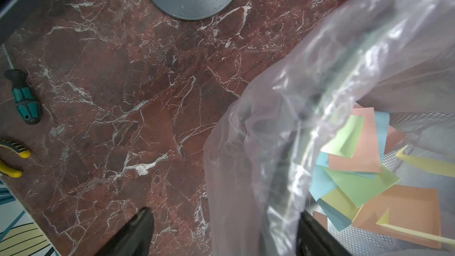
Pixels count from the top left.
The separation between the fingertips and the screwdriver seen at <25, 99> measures 0.43 meters.
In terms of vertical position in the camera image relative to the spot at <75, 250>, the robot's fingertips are further up.
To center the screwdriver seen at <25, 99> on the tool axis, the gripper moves 0.36 meters left and 0.03 meters down.
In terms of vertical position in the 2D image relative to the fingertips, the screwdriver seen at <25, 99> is further up.
